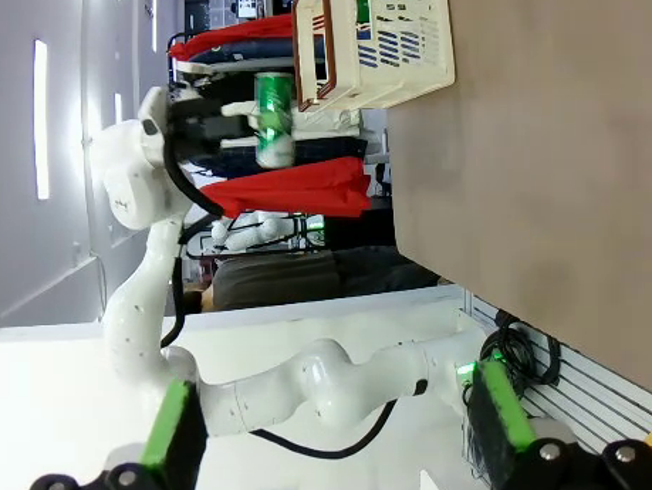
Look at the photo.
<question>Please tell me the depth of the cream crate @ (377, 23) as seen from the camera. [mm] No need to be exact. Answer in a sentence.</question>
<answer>In camera coordinates, the cream crate @ (377, 23) has a depth of 733 millimeters.</answer>
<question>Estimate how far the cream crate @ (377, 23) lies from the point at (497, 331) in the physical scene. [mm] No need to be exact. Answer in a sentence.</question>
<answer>Going straight from the point at (497, 331) to the cream crate @ (377, 23) covers 615 millimeters.</answer>
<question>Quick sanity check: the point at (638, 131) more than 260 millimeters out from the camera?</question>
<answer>Yes.</answer>
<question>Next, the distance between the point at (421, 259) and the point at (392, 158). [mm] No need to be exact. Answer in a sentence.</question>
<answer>The point at (421, 259) and the point at (392, 158) are 253 millimeters apart.</answer>
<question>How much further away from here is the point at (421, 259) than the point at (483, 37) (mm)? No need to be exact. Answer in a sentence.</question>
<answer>The depth of the point at (421, 259) exceeds that of the point at (483, 37) by 375 millimeters.</answer>
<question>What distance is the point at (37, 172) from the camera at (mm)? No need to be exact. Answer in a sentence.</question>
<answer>The picture puts the point at (37, 172) at a depth of 3053 millimeters.</answer>
